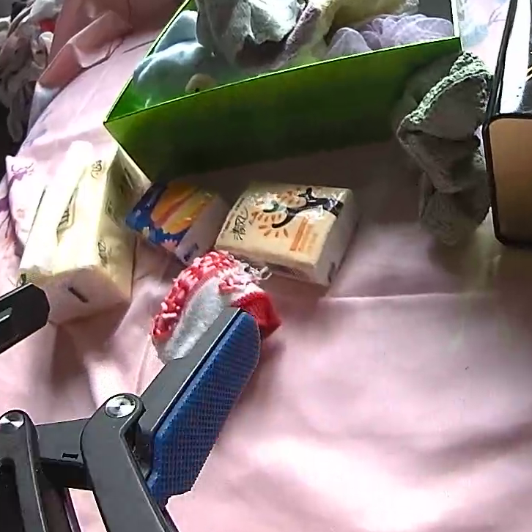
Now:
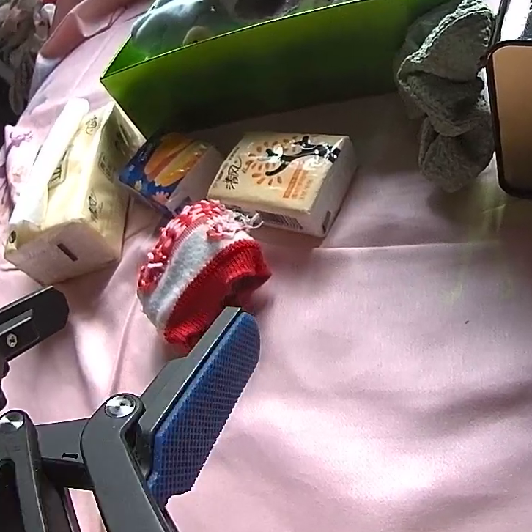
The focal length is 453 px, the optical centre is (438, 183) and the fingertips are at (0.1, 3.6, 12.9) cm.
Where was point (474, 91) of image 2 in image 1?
[470, 150]
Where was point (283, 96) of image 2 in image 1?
[284, 143]
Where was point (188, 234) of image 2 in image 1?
[201, 287]
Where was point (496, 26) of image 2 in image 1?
[492, 88]
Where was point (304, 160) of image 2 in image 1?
[309, 213]
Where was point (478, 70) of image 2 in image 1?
[475, 130]
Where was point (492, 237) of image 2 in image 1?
[489, 287]
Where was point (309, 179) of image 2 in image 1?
[314, 232]
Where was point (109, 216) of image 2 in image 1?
[118, 260]
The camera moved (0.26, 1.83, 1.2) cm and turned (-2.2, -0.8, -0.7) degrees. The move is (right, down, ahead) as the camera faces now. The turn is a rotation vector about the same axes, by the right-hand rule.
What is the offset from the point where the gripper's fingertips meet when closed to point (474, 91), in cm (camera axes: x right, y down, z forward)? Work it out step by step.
Match in image 1: (470, 150)
Lens distortion: small
Corrected for the turn = (470, 150) rotated by (2.2, 0.8, 0.7) degrees = (477, 133)
Parallax in y = 133 − 91 = 42 px
Pixels from centre = 133 − 183 = -50 px
Depth = (focal length × move down − pixels from centre × move ahead) ÷ parallax = (453 × 1.83 − (-50) × 1.2) ÷ 42 = (828.99 − (-60)) ÷ 42 = 888.99 ÷ 42 = 21.2 cm
Right of the camera = (x − centre x) × depth ÷ focal length = (474 − 438) × 21.2 ÷ 453 = 1.7 cm
Down from the camera = (y − centre y) × depth ÷ focal length = (91 − 183) × 21.2 ÷ 453 = -4.3 cm
Offset = (right, down, depth) − fingertips = (1.7, -4.3, 21.2) − (0.1, 3.6, 12.9) = (1.6, -7.9, 8.3) cm
Is that point where the fingertips would close? no
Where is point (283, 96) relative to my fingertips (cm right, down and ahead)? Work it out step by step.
Match in image 1: (284, 143)
Lens distortion: too large to triangulate
Depth by eye ≈ 28.8 cm
Right of the camera ≈ -10.5 cm
Down from the camera ≈ -5.9 cm
Offset = (right, down, depth) − fingertips = (-10.5, -5.9, 28.8) − (0.1, 3.6, 12.9) = (-10.6, -9.5, 15.9) cm
Is that point where the fingertips would close? no
